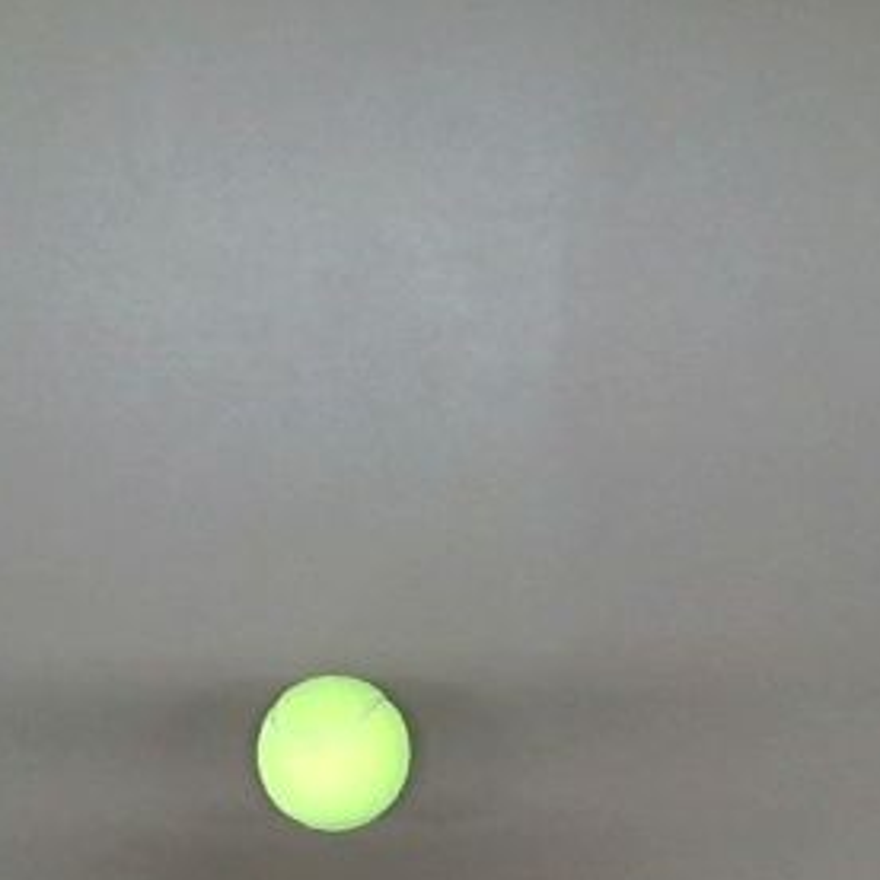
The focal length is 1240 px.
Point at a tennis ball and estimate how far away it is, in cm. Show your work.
Location: (330, 744)
Opposite edges: (256, 754), (409, 754)
Apparent span = 409 - 256 = 153 px
Physical span: about 6.3 cm
Depth = focal length * physical span / apparent span = 1240 * 6.3 / 153 = 51.1 cm
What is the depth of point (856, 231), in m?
0.534
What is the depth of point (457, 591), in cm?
54.8
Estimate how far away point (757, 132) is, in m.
0.528
